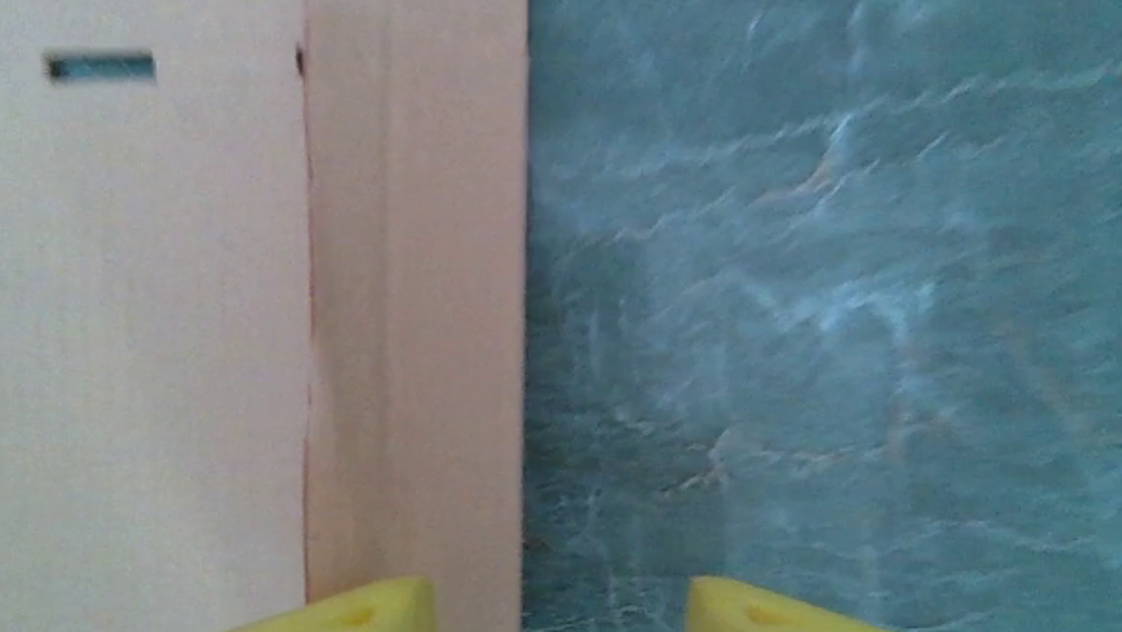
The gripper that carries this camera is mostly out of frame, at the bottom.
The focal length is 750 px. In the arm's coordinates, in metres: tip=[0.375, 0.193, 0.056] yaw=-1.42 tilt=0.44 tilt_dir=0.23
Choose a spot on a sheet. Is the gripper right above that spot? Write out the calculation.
Sheet: at (134, 358)
Going straight down, the gripper lands at: (569, 529)
Error right in the picture ≈ -0.074 m
Error up in the picture ≈ 0.031 m
Picture right, in the arm's axes = (cos(yaw), sin(yaw)) = (cos(-1.42), sin(-1.42)) = (0.150, -0.989)
Picture up, in the arm's axes = (-sin(yaw), cos(yaw)) = (0.989, 0.150)
Move = error right * picture right + error up * picture up = -0.074 * (0.150, -0.989) + 0.031 * (0.989, 0.150) = (0.020, 0.078) m
New position = tip + move = (0.375, 0.193) + (0.020, 0.078) = (0.395, 0.271) m
Distance to move = sqrt(0.020^2 + 0.078^2) = 0.081 m
Lined up (within 0.02 m)? 0.081 >= 0.02, so no
